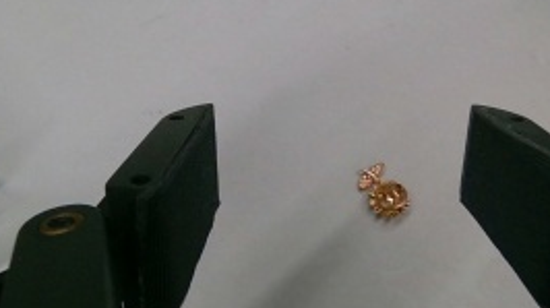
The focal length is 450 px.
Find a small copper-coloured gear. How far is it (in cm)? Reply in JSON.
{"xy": [387, 195], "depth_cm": 16.0}
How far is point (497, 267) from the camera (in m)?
0.152
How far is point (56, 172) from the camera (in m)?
0.153
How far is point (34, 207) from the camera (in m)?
0.146
